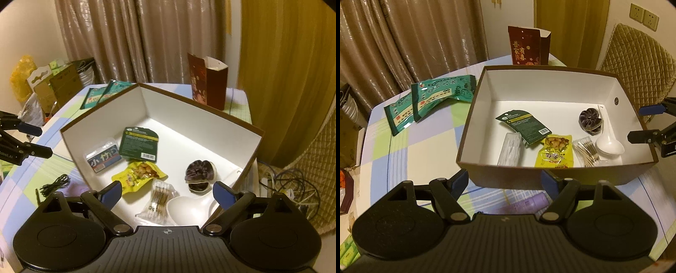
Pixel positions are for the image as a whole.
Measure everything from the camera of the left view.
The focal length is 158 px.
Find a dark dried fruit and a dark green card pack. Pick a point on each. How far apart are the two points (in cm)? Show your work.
Dark dried fruit: at (199, 172), depth ≈ 27.8 cm
Dark green card pack: at (138, 145), depth ≈ 36.4 cm
Difference across the image ≈ 13.5 cm
Depth difference = 36.4 - 27.8 = 8.6 cm
Straight-line distance = √(difference across the image² + depth difference²) = √(13.5² + 8.6²) = 16.0 cm
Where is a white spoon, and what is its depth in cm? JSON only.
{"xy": [187, 208], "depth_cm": 26.7}
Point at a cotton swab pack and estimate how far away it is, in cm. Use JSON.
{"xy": [159, 197], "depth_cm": 26.2}
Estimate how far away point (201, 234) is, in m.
0.054
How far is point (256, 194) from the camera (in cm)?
27.0
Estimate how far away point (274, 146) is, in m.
0.681
